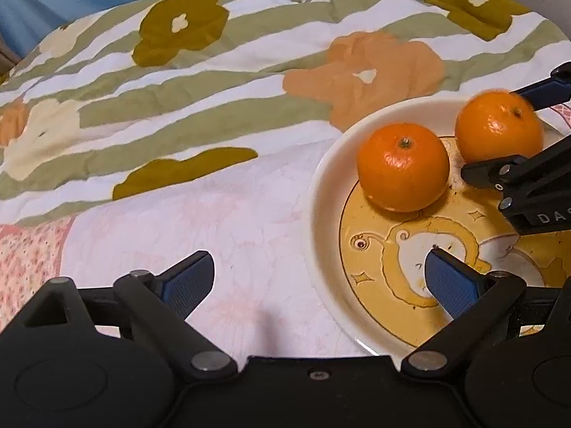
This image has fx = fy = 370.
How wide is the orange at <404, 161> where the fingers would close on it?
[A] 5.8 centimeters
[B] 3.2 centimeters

[A] 5.8 centimeters

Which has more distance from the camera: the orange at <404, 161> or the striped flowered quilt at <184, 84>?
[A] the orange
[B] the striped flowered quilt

[B] the striped flowered quilt

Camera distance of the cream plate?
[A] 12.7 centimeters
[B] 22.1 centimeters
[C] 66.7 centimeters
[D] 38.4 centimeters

[B] 22.1 centimeters

